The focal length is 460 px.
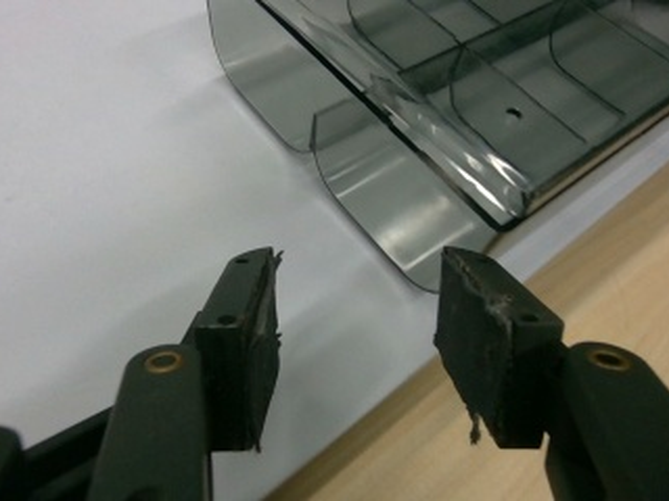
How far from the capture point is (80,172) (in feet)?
0.465

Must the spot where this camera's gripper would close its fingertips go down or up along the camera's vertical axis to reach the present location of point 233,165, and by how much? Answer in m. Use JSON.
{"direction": "up", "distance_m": 0.036}

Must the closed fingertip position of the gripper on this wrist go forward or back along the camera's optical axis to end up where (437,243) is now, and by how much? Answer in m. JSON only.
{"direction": "forward", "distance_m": 0.028}

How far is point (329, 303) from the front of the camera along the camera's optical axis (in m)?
0.130

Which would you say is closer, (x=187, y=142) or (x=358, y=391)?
(x=358, y=391)

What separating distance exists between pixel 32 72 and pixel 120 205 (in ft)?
0.232

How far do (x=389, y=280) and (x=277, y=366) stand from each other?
0.042 meters

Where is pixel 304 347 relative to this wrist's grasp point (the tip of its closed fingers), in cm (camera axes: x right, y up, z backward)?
(-1.5, -1.9, -0.9)

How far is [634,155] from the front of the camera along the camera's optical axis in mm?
173

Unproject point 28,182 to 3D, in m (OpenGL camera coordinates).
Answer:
(-0.095, 0.021, -0.138)

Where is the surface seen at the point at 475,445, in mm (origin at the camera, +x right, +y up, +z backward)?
(41, -57, -134)

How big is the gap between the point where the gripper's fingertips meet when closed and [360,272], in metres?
0.022

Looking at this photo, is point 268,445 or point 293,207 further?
point 293,207

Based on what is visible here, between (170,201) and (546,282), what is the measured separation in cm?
13.3

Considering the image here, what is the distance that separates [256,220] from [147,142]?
48 millimetres

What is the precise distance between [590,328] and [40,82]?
0.697 ft

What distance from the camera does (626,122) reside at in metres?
0.109

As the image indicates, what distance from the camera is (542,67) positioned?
189mm

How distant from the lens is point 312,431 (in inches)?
4.42

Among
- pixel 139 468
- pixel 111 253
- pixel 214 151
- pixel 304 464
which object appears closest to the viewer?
pixel 139 468

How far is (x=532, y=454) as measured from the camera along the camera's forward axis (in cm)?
13.3

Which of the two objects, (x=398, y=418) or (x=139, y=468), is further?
(x=398, y=418)

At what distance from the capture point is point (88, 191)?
0.455ft

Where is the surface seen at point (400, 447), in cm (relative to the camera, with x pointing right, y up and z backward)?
(1.9, -5.7, -13.1)

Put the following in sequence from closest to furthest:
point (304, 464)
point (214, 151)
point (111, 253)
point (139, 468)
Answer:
point (139, 468) < point (304, 464) < point (111, 253) < point (214, 151)

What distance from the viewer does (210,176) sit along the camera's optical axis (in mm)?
147

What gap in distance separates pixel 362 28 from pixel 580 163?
0.389 feet
